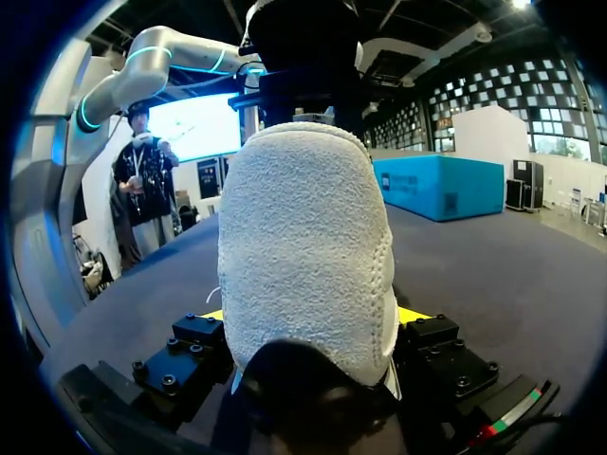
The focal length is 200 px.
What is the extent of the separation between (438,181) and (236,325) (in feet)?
1.394

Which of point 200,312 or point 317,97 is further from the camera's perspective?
point 200,312

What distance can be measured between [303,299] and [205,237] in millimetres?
456

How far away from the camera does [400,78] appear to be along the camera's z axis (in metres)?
4.456

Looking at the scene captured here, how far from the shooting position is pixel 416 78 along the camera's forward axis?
14.115ft

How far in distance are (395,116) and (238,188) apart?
748.7cm

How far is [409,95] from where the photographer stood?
196.72 inches

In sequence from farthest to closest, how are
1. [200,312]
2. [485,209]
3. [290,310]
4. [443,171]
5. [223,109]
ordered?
[223,109], [485,209], [443,171], [200,312], [290,310]

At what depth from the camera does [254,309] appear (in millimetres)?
58

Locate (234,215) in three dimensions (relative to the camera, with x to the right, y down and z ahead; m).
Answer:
(-0.028, -0.006, 0.065)

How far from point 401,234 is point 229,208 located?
31.8 cm

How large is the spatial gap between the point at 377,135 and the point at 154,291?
24.522 ft

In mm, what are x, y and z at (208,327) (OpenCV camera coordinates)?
(-47, 41, 71)

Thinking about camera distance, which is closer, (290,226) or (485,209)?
(290,226)

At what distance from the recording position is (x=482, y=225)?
1.042 feet

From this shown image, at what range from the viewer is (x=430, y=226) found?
35.4cm

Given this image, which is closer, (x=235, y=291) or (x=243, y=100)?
(x=235, y=291)

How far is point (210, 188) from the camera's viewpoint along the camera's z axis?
160.55 inches

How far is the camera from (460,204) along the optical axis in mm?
363

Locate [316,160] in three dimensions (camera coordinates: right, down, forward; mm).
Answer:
(0, -24, 63)

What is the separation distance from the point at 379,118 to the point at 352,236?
7.619 m

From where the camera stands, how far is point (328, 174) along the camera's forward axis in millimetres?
63

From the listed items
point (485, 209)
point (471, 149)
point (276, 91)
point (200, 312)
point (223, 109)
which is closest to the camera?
point (276, 91)
